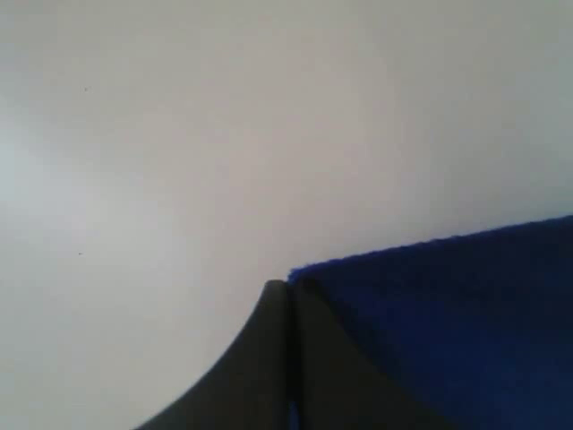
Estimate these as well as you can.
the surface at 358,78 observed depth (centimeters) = 20.5
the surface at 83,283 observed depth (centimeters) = 18.8
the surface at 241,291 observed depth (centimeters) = 17.3
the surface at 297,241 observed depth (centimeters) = 17.7
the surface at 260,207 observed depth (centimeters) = 18.7
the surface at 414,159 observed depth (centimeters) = 18.1
